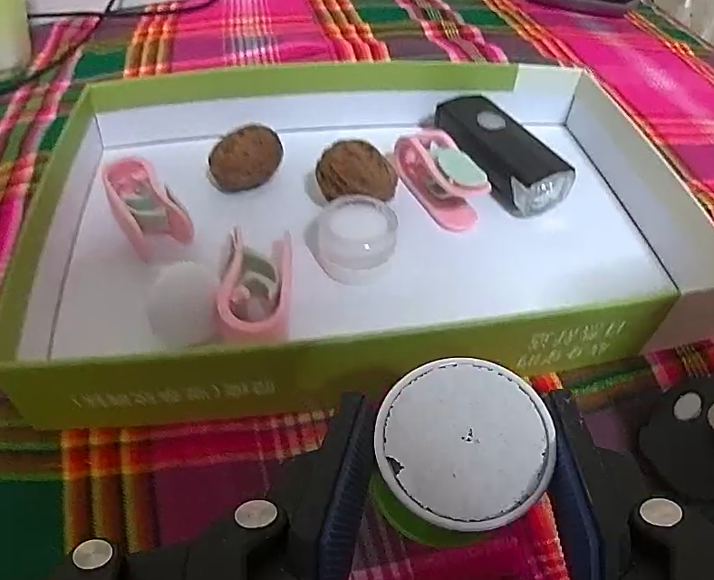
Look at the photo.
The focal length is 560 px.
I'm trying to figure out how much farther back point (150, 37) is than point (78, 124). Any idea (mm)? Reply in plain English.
Close to 117 mm.

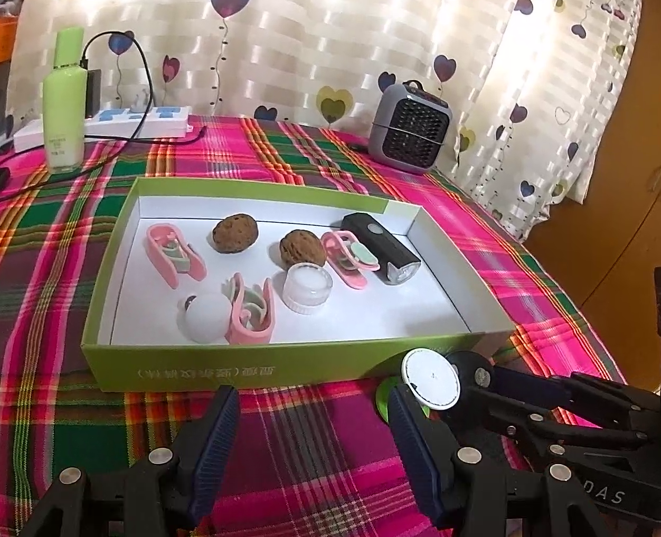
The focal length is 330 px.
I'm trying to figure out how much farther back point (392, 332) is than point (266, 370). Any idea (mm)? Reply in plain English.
Close to 70 mm.

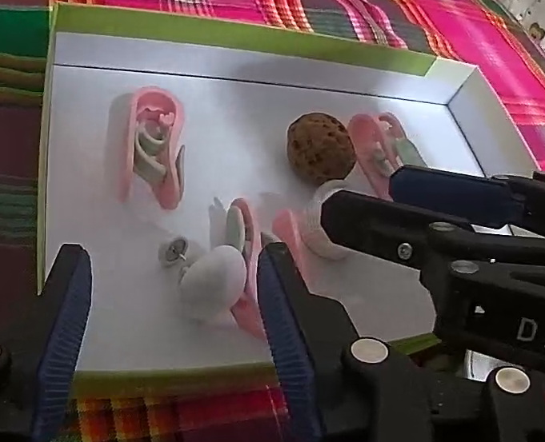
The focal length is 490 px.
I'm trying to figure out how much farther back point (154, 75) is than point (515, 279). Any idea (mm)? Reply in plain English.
Close to 107 mm.

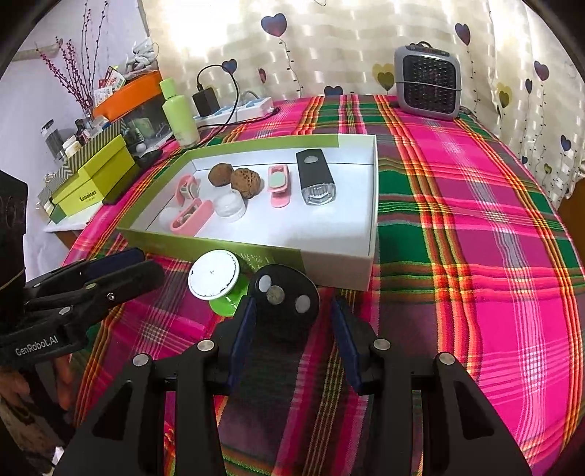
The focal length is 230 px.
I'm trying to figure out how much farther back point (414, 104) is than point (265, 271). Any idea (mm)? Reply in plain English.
Close to 161 mm.

